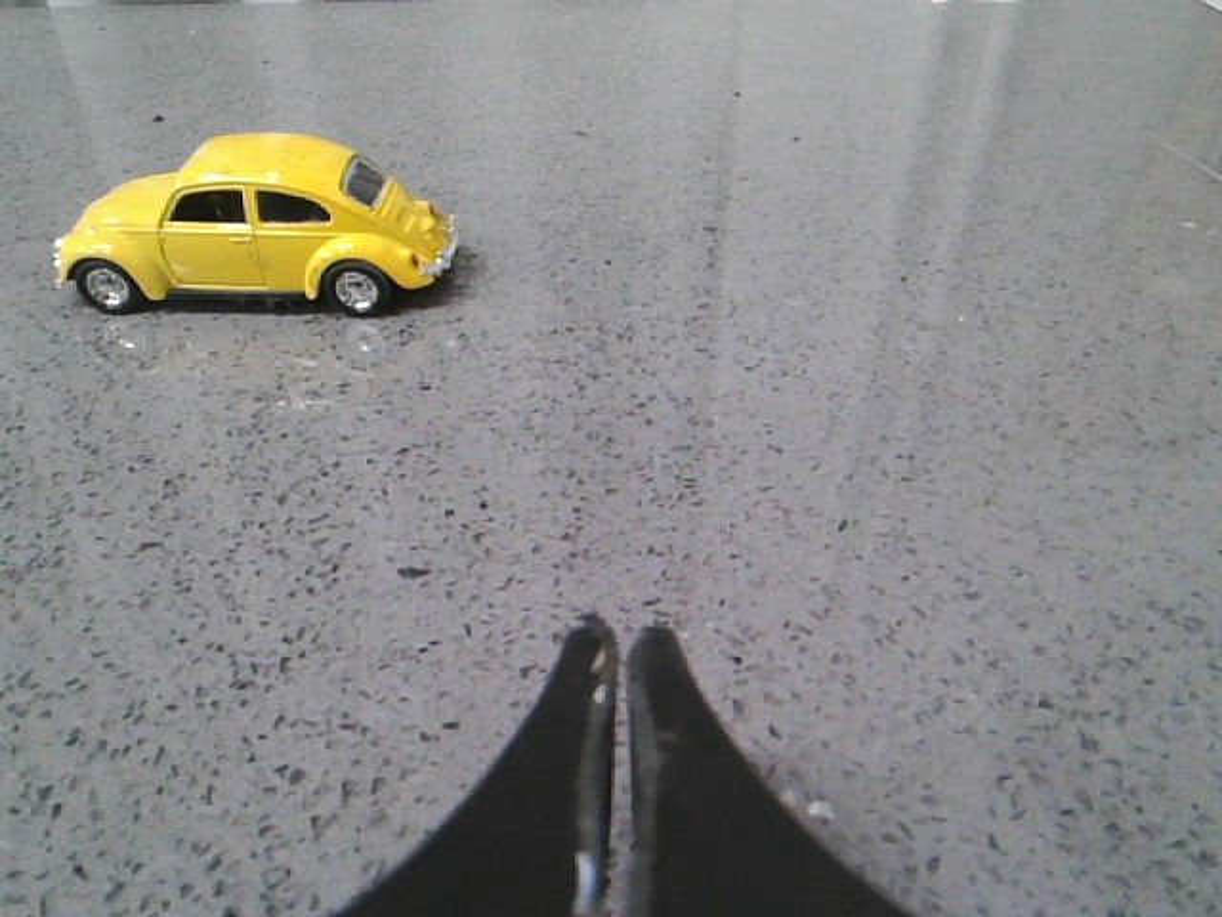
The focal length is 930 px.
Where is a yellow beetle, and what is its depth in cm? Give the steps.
Position in the image: (270, 214)
Edges: (254, 292), (255, 133)
Apparent size = √((255 - 254)² + (292 - 133)²) = 159 px
Actual size ≈ 4.6 cm
Depth = focal length · actual size / apparent size = 930 · 4.6 / 159 = 26.9 cm
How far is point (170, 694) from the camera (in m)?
0.165
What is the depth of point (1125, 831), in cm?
14.6
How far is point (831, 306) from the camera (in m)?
0.278
